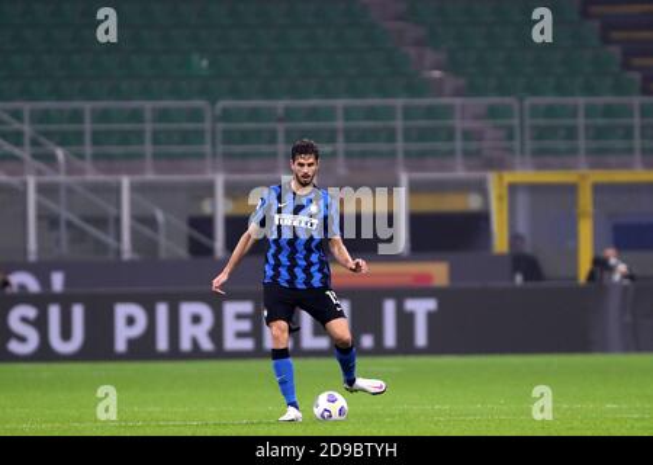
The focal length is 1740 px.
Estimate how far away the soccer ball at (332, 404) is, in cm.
1257.0
